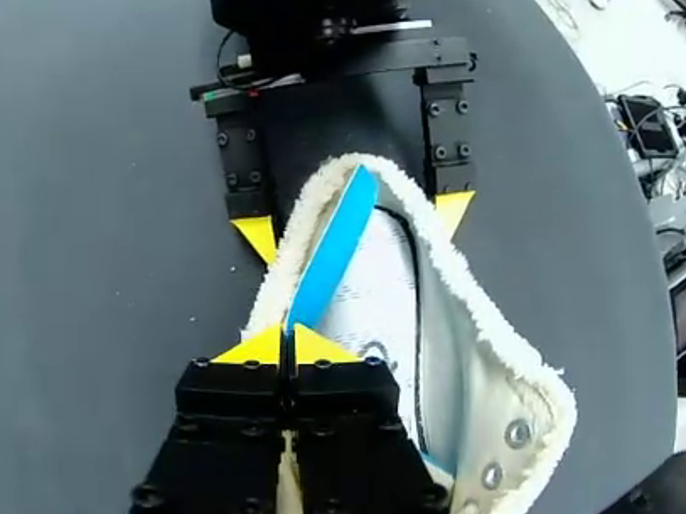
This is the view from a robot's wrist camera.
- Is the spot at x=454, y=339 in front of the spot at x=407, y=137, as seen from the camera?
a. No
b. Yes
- b
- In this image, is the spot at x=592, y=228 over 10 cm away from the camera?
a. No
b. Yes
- b
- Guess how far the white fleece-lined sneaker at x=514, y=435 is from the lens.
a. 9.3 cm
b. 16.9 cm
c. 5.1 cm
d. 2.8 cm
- a
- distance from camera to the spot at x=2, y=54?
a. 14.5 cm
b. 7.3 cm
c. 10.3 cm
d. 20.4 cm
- d
